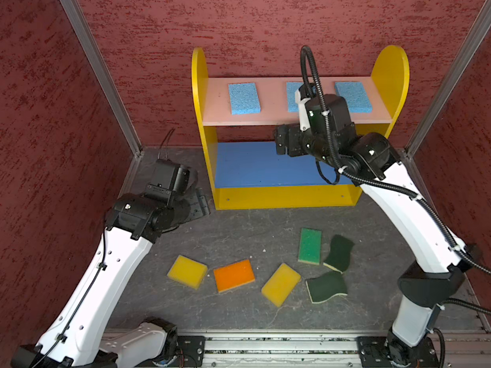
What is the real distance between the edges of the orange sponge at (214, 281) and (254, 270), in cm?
12.3
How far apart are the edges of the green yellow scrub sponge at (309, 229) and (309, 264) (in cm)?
11.6
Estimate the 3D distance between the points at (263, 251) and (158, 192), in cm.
51.9
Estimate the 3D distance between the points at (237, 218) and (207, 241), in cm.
13.3
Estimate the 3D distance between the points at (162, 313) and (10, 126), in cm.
60.7
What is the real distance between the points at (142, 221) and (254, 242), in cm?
56.4
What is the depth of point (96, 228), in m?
0.991
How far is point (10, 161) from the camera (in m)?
0.645
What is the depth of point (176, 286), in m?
0.873
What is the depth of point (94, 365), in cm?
40.0
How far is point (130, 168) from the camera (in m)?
1.234
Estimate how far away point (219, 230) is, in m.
0.993
